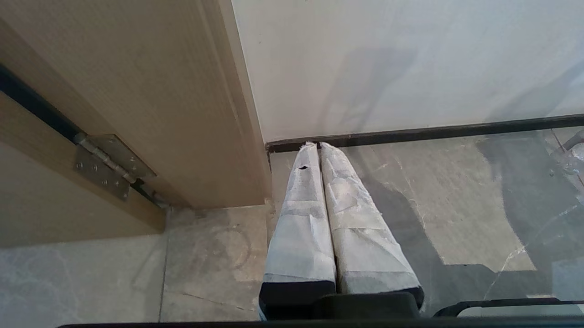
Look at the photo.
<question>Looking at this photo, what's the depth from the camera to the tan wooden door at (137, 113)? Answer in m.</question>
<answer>Around 0.398 meters</answer>
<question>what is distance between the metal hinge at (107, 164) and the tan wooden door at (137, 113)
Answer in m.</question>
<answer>Around 0.179 meters</answer>
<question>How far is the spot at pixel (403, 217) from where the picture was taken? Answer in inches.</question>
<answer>Around 28.7 inches</answer>
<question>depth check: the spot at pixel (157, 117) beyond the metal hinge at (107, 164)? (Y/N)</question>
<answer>N</answer>
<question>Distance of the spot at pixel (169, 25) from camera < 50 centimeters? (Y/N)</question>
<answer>Y</answer>
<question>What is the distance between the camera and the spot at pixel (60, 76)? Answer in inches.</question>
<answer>Around 13.2 inches</answer>
